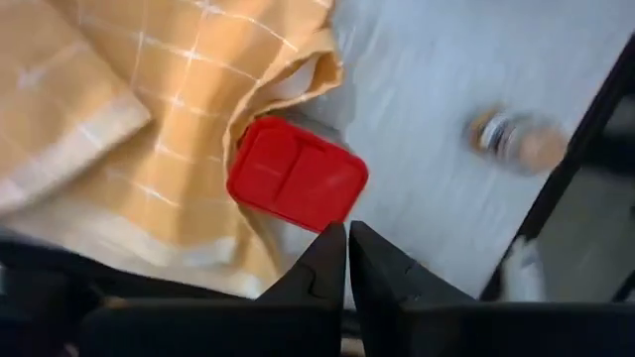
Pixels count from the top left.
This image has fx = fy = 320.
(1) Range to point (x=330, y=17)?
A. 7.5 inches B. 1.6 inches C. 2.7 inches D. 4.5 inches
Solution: A
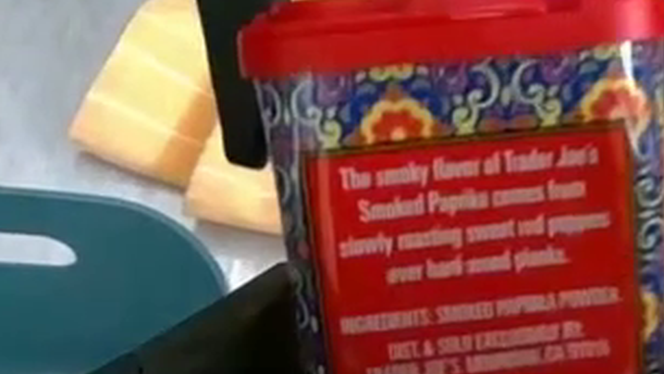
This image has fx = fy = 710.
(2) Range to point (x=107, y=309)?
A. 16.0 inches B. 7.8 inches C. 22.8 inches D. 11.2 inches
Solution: D
